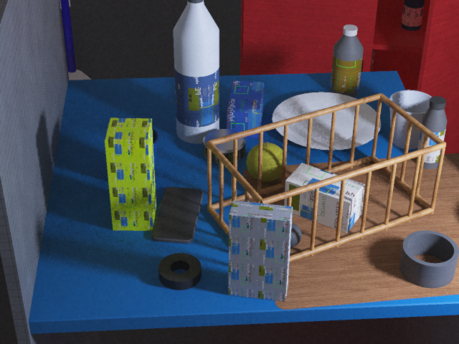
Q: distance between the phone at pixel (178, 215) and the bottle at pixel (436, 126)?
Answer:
0.52 metres.
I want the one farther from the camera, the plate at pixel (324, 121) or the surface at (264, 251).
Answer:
The plate at pixel (324, 121).
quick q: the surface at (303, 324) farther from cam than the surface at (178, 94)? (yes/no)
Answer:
Yes.
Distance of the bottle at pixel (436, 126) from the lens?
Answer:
1.65 metres.
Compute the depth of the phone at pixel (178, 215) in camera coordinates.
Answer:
1.57 metres.
